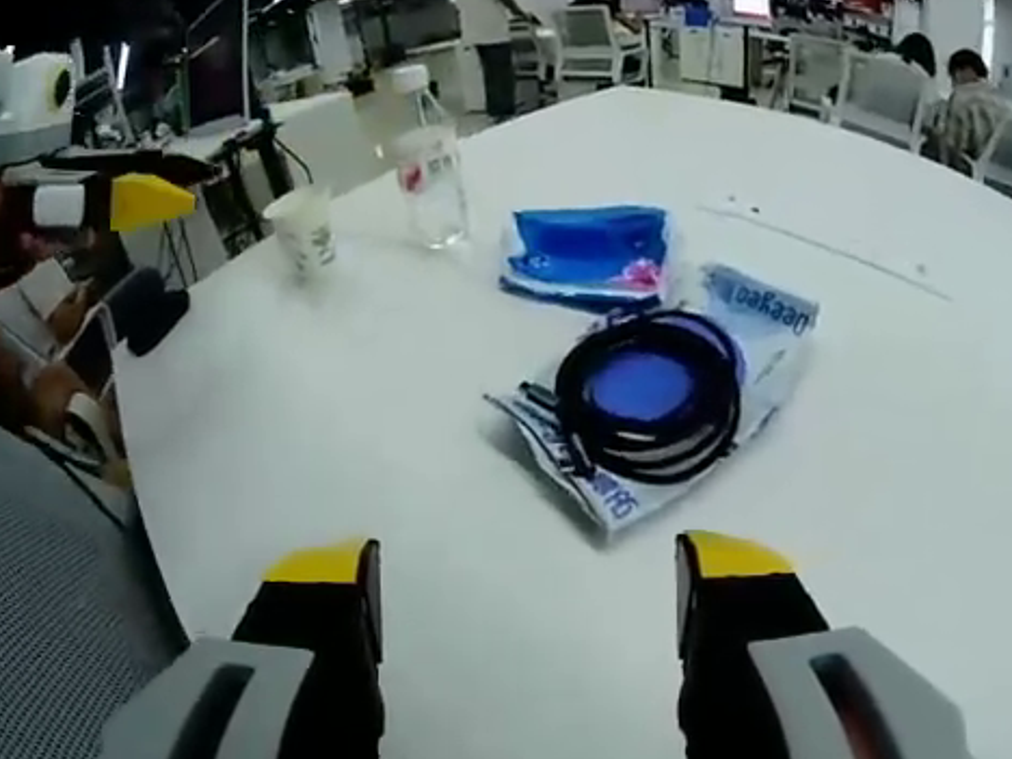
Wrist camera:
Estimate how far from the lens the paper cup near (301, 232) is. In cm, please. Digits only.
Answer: 38
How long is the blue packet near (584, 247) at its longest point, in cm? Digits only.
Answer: 13
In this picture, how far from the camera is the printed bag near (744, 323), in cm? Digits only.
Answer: 29
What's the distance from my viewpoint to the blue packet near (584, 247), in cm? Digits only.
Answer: 36
